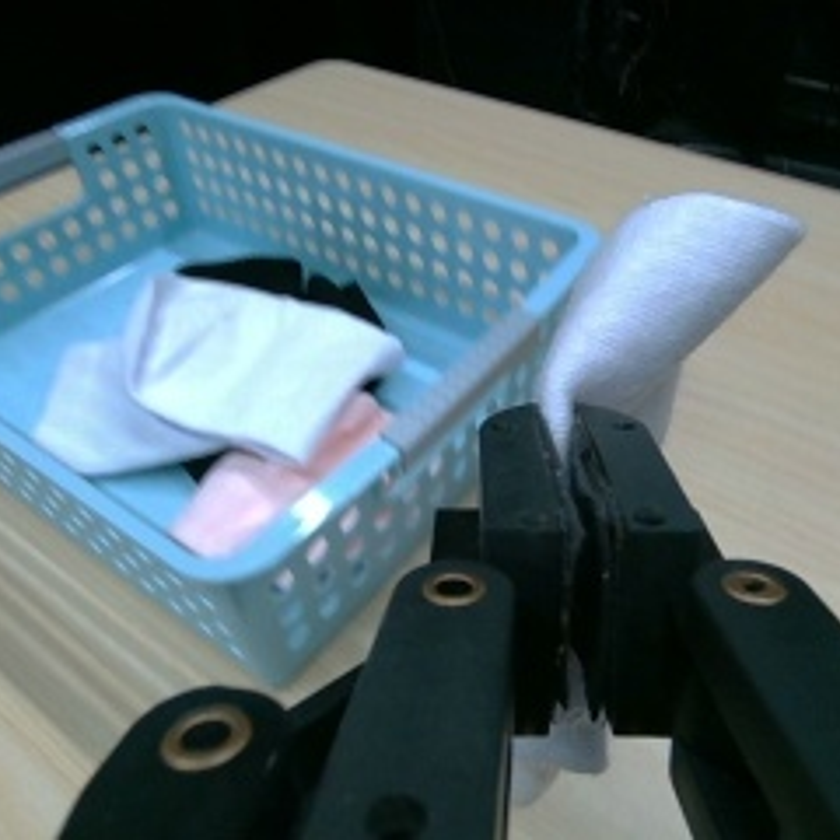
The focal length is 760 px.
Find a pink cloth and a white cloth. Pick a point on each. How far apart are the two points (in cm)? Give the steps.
Pink cloth: at (250, 484), depth ≈ 30.0 cm
White cloth: at (236, 365), depth ≈ 32.7 cm
Gap across the image ≈ 5.1 cm
Depth gap = 32.7 - 30.0 = 2.7 cm
Straight-line distance = sqrt(gap across the image^2 + depth gap^2) = sqrt(5.1^2 + 2.7^2) = 5.8 cm
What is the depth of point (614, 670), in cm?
7.8
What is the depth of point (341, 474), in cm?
21.9
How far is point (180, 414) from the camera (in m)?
0.31
